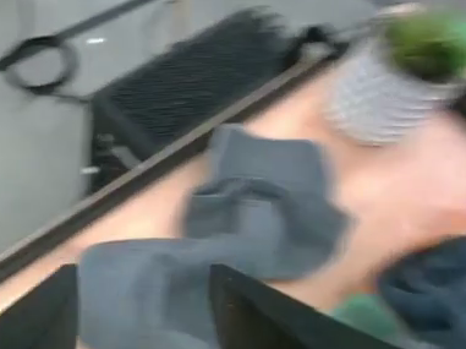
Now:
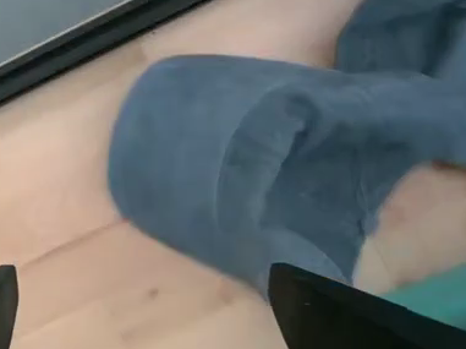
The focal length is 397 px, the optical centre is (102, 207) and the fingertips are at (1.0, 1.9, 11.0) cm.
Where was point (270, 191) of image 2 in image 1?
[161, 309]
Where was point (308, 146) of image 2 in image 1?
[176, 279]
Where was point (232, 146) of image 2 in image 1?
[134, 288]
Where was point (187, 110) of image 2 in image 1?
[108, 274]
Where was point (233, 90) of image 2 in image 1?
[130, 258]
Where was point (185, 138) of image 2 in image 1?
[109, 290]
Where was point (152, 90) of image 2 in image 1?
[83, 266]
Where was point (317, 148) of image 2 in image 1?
[181, 281]
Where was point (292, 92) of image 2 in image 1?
[162, 253]
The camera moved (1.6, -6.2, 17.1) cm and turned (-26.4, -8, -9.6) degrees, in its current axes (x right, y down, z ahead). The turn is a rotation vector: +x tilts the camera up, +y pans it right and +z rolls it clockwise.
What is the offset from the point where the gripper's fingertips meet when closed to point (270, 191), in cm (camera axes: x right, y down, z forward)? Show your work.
In image 1: (161, 309)
Lens distortion: small
Corrected for the turn = (161, 309) rotated by (26.4, 8, 9.6) degrees = (216, 137)
Shift in x = 216 - 270 = -54 px
Pixels from centre = 216 - 102 = 114 px
Depth = (focal length * move right - pixels from centre * move ahead) / shift = (397 * 1.6 - 114 * 17.1) / (-54) = (635.2 - 1949.4) / (-54) = -1314.2 / (-54) = 24.3 cm
Right of the camera = (x - centre x) * depth / focal length = (270 - 102) * 24.3 / 397 = 10.3 cm
Down from the camera = (y - centre y) * depth / focal length = (191 - 207) * 24.3 / 397 = -1.0 cm
Offset = (right, down, depth) - fingertips = (10.3, -1.0, 24.3) - (1.0, 1.9, 11.0) = (9.3, -2.9, 13.3) cm
Would the fingertips close on that exact spot? no
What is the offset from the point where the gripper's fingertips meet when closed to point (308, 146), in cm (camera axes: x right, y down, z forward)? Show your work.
In image 1: (176, 279)
Lens distortion: small
Corrected for the turn = (176, 279) rotated by (26.4, 8, 9.6) degrees = (240, 109)
Shift in x = 240 - 308 = -68 px
Pixels from centre = 240 - 102 = 138 px
Depth = (focal length * move right - pixels from centre * move ahead) / shift = (397 * 1.6 - 138 * 17.1) / (-68) = (635.2 - 2359.8) / (-68) = -1724.6 / (-68) = 25.4 cm
Right of the camera: about 13.4 cm
Down from the camera: about -3.9 cm
Offset = (right, down, depth) - fingertips = (13.4, -3.9, 25.4) - (1.0, 1.9, 11.0) = (12.4, -5.8, 14.4) cm
Would the fingertips close on that exact spot? no
